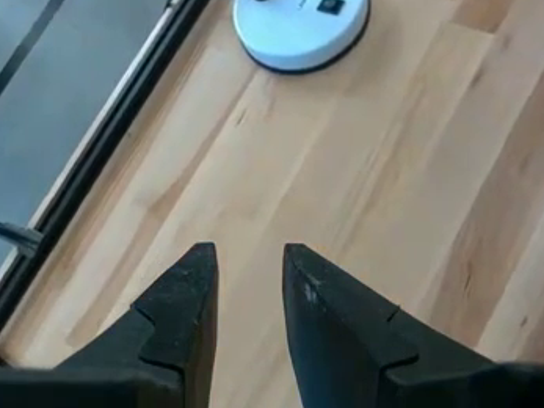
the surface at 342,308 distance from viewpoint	77 mm.
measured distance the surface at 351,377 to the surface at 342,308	10 mm.
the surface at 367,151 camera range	443 mm.
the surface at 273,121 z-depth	474 mm.
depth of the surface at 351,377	70 mm.
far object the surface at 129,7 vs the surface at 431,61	The surface at 129,7.
